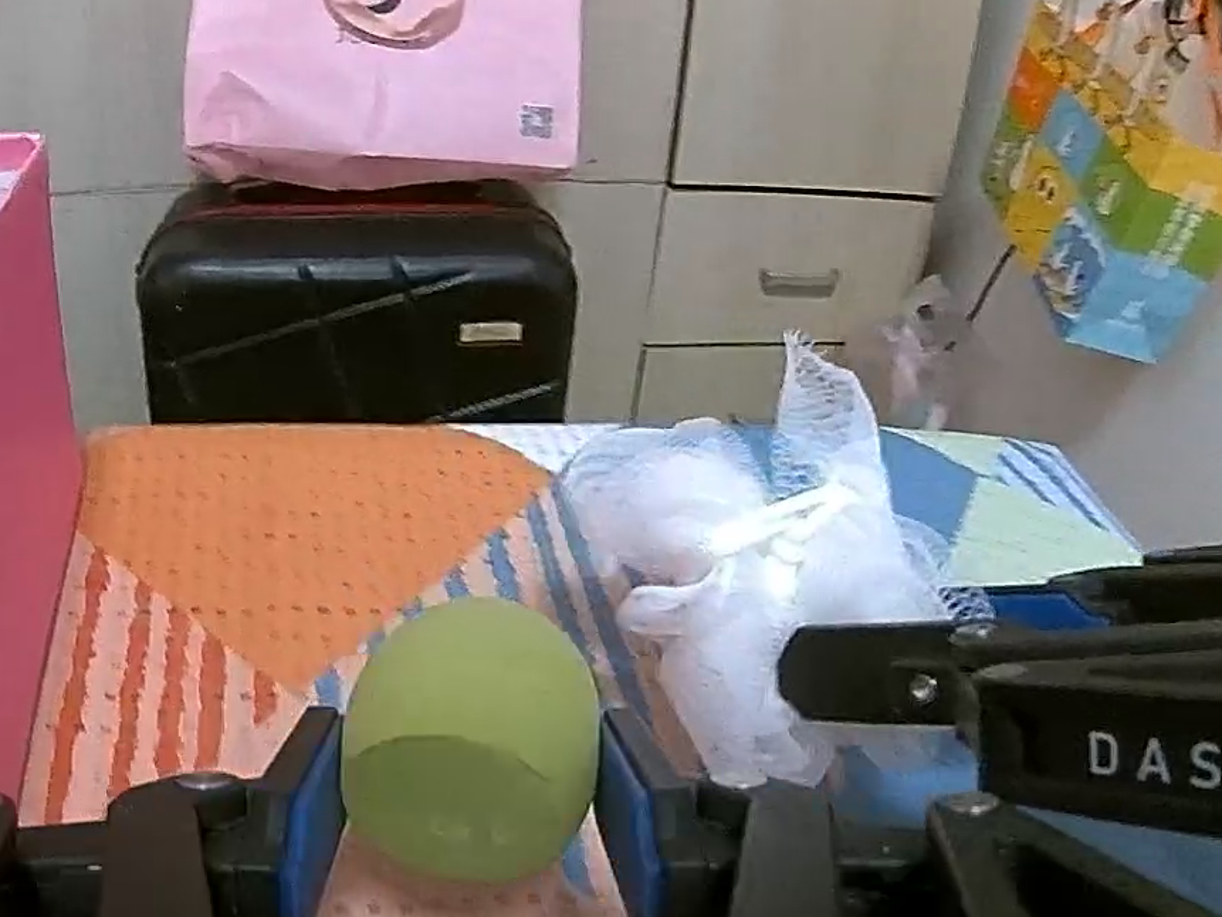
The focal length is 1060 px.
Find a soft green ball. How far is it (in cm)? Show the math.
Pixel: (467, 772)
Edges: (343, 731), (597, 747)
Span in pixels = √((597 - 343)² + (747 - 731)²) = 255 px
True span ≈ 3.5 cm
Distance = focal length · true span / span in pixels = 1060 · 3.5 / 255 = 14.5 cm
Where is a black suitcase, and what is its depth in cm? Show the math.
Pixel: (420, 304)
Edges: (137, 304), (575, 302)
Span in pixels = √((575 - 137)² + (304 - 302)²) = 438 px
True span ≈ 35.1 cm
Distance = focal length · true span / span in pixels = 1060 · 35.1 / 438 = 84.9 cm
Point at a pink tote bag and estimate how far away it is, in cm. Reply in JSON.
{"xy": [381, 23], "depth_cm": 78.9}
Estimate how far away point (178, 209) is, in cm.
88.1
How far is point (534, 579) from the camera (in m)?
0.294
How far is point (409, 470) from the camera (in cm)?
33.3
